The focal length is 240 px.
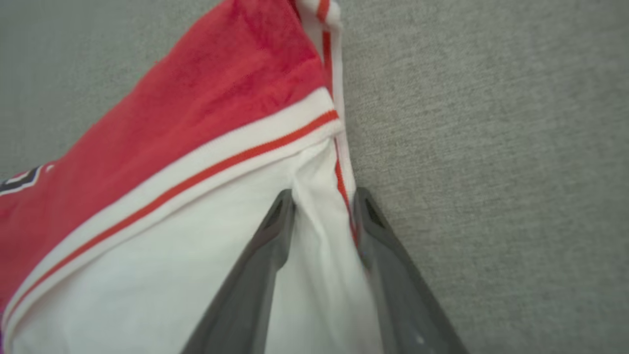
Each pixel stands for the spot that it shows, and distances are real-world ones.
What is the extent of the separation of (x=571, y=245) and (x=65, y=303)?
0.24 meters

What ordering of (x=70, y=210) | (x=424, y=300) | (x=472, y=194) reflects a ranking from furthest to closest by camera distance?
(x=70, y=210) > (x=472, y=194) > (x=424, y=300)

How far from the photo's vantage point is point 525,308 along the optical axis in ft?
0.24

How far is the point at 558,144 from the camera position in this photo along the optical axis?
79 millimetres

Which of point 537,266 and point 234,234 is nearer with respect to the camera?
point 537,266

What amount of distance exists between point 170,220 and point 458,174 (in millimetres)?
129

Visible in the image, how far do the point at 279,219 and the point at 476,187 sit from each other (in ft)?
0.23

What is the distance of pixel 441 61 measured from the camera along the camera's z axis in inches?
3.71

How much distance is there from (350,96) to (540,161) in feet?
0.24

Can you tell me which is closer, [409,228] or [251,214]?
[409,228]

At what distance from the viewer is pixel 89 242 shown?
0.13m

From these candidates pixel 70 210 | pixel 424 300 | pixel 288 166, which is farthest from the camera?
pixel 70 210

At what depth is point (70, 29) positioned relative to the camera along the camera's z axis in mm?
184

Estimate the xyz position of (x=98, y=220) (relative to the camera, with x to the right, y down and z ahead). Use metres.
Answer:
(-0.115, 0.024, 0.125)

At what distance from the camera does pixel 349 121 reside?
0.336 ft

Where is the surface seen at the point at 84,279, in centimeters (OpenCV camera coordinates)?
(-12.8, 5.8, 12.9)

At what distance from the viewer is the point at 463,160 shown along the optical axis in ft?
0.28

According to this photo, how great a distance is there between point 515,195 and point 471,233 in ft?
0.06

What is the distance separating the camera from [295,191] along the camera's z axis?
102 mm

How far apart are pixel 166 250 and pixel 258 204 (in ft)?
0.17

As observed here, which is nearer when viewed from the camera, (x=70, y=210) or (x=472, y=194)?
(x=472, y=194)

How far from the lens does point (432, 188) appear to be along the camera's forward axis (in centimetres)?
8.8

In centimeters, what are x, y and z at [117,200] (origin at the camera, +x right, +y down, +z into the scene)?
(-10.3, 1.3, 12.4)
